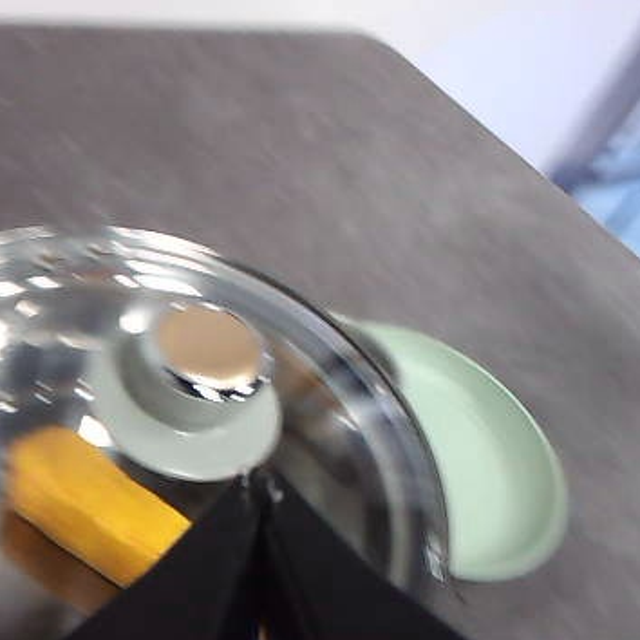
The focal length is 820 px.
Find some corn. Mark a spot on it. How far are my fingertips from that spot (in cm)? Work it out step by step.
Where the fingertips would meet: at (258, 495), depth ≈ 13.3 cm
Corn: at (93, 501), depth ≈ 30.6 cm
Ahead = object depth − fingertip depth = 30.6 − 13.3 = 17.3 cm
Right of the fingertips ≈ -6.2 cm
Down from the fingertips ≈ 3.7 cm
Straight-line distance = √(ahead² + right² + down²) = √(17.3² + (-6.2)² + 3.7²) = 18.7 cm
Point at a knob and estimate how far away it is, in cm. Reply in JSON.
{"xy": [196, 369], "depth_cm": 26.0}
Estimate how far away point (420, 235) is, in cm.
75.2
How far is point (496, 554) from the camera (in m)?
0.505
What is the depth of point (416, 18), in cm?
110.7
